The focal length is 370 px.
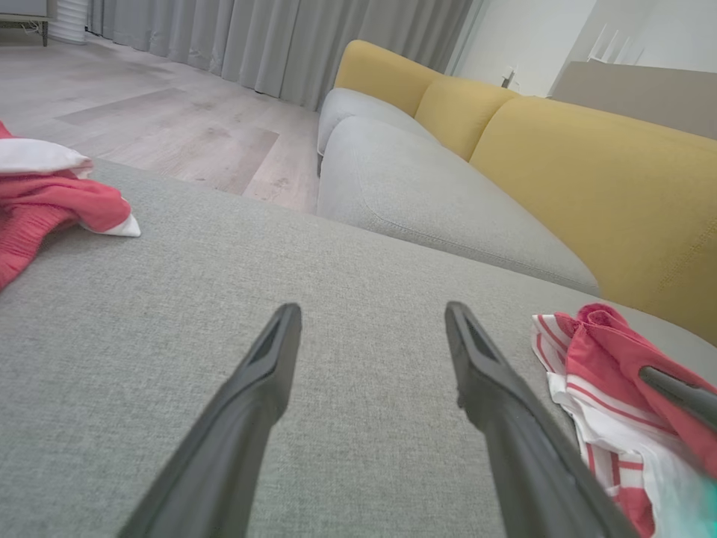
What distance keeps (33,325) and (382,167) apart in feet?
2.372

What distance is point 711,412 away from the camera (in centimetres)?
18.8

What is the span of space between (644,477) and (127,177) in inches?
18.05

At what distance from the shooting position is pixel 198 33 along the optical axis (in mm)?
3125

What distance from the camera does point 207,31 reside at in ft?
10.255

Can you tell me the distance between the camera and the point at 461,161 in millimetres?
1299

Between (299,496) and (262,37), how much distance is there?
3.729 m

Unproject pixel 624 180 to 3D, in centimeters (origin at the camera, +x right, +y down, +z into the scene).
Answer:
(60.8, -20.3, 80.9)

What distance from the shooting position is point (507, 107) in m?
1.469

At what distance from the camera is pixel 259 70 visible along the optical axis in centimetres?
324.7

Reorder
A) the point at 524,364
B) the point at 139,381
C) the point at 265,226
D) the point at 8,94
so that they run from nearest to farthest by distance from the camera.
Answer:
the point at 139,381 < the point at 524,364 < the point at 265,226 < the point at 8,94

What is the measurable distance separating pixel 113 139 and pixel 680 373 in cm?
166.3

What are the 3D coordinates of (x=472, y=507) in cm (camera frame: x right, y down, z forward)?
(5.4, 11.4, 16.6)

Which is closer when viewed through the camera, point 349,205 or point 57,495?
point 57,495

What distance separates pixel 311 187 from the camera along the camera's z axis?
1.627m

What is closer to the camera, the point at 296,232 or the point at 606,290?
the point at 296,232

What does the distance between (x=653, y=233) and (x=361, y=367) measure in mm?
782

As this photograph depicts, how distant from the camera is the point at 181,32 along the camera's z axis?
3.102 m

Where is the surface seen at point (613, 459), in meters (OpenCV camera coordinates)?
(0.149, 0.111, 0.199)

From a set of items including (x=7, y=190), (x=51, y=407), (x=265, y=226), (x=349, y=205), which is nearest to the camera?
(x=51, y=407)

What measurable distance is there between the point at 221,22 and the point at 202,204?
353.7 cm

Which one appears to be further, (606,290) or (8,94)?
(8,94)

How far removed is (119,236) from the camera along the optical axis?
25.3 cm
